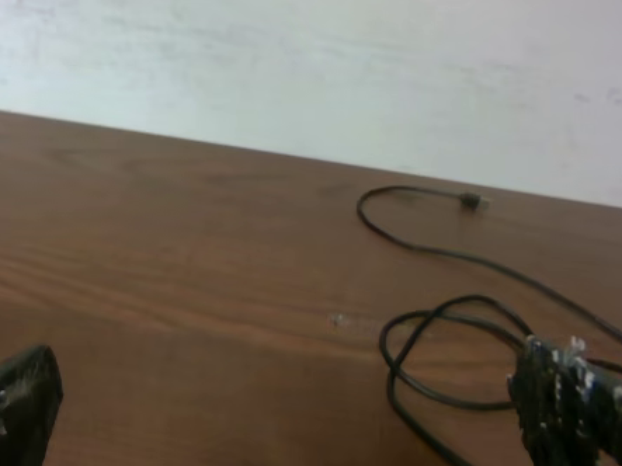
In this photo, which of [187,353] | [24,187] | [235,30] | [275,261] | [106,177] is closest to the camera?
[187,353]

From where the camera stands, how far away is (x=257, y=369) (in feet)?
1.010

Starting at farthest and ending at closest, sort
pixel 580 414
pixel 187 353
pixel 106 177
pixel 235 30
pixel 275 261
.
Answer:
pixel 235 30, pixel 106 177, pixel 275 261, pixel 187 353, pixel 580 414

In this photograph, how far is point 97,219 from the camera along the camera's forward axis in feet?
1.405

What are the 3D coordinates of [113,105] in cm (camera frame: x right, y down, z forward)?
(-27.3, -17.6, 60.6)

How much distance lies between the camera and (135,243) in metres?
0.404

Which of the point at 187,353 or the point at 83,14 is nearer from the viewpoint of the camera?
the point at 187,353

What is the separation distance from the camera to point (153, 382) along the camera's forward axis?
28.6 cm

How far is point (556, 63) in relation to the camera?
0.544 meters

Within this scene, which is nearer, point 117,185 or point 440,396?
point 440,396

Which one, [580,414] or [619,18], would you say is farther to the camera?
[619,18]

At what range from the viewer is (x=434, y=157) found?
61.4cm

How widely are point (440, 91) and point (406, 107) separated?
0.043m

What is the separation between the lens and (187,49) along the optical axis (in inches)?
22.08

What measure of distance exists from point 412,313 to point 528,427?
287mm

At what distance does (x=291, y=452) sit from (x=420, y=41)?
46.9 centimetres

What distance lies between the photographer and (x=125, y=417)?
10.33 inches

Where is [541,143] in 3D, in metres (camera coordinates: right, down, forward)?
(0.290, -0.113, 0.594)

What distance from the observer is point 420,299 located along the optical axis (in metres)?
0.398

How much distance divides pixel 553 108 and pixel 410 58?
186mm

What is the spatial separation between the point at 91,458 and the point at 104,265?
17.2cm

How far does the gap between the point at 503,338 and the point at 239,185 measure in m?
0.315

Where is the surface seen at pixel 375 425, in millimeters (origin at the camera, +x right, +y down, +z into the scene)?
(39, 119, 286)
